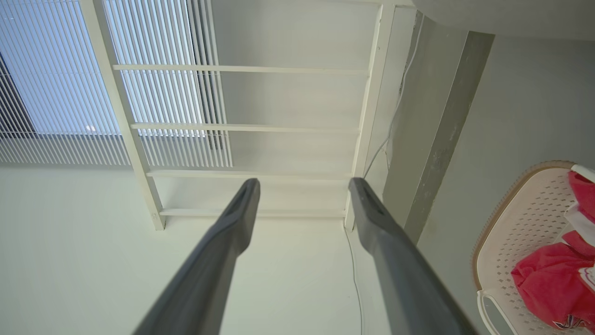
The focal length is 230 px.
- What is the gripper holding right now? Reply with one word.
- Nothing
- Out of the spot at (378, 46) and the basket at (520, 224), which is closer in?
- the basket at (520, 224)
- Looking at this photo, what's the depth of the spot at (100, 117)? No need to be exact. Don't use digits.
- nine hundred ninety-eight millimetres
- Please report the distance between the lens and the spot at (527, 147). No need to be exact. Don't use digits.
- four hundred forty-nine millimetres
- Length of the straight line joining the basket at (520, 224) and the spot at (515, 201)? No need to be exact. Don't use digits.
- fifty-six millimetres
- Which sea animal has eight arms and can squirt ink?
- The octopus
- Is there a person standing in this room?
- No, nobody is visible.
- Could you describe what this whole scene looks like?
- The view appears turned sideways, showing a room with pale walls, a window with blinds, and a white ladder-like frame with several rungs. A light-coloured perforated basket holding red and white fabric sits at one edge. Two dark gripper fingers reach into the view.
